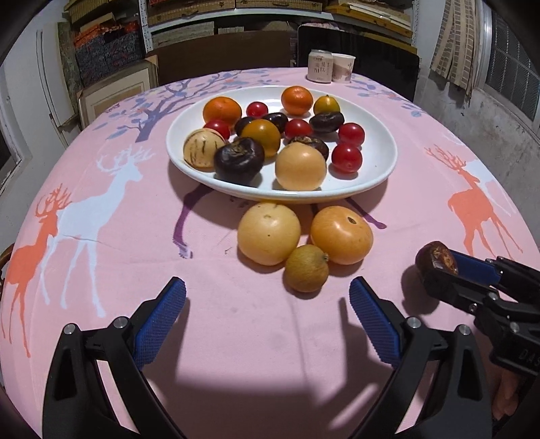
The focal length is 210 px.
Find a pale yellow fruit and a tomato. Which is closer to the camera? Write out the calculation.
Pale yellow fruit: at (269, 229), depth ≈ 12.4 cm
Tomato: at (351, 133), depth ≈ 20.4 cm
Depths: 12.4 < 20.4
Closer to the camera: pale yellow fruit
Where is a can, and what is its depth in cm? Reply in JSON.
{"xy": [321, 60], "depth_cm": 38.5}
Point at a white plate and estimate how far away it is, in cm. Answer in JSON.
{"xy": [379, 150], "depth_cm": 20.1}
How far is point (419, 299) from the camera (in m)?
0.12
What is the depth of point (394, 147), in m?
0.18
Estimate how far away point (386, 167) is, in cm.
16.2
